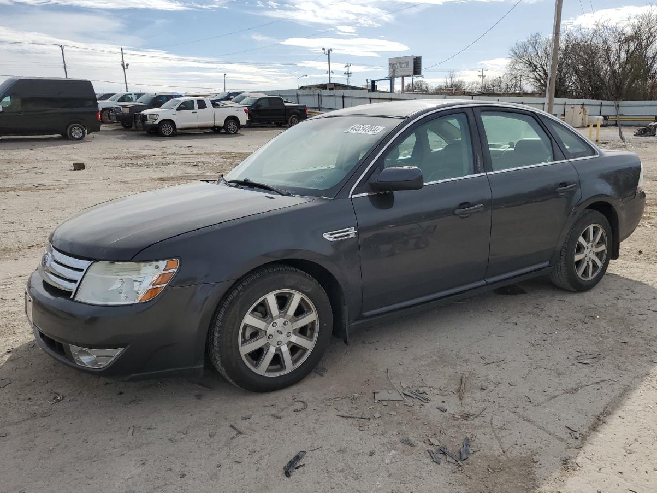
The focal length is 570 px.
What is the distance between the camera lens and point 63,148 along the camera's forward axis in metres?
20.4

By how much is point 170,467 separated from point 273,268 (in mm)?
1173

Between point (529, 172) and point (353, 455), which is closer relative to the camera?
point (353, 455)

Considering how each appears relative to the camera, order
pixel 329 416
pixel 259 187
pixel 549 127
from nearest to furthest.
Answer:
1. pixel 329 416
2. pixel 259 187
3. pixel 549 127

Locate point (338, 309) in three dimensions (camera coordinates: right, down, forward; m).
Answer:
(0.06, 0.40, 3.64)

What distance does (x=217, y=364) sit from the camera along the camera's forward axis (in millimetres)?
3218

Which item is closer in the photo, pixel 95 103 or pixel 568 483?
pixel 568 483

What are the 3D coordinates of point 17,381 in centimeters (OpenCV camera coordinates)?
(-194, 84, 356)

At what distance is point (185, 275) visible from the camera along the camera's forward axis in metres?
3.02

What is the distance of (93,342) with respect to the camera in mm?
2969

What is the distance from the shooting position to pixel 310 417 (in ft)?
10.4

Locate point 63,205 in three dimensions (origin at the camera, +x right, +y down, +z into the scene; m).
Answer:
(-4.46, -0.69, 9.63)

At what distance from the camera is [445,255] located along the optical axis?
3.97m

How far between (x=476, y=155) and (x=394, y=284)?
48.7 inches

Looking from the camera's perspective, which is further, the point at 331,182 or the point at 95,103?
the point at 95,103

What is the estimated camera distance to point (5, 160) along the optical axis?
16.7 m

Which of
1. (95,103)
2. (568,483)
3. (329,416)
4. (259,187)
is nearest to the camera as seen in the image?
(568,483)

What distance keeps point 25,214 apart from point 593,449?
8.73 m

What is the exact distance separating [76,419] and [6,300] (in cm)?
235

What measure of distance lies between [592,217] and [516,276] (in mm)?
998

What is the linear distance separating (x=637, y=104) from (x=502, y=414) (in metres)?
49.2

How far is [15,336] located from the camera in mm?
4196

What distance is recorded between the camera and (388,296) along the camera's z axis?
149 inches
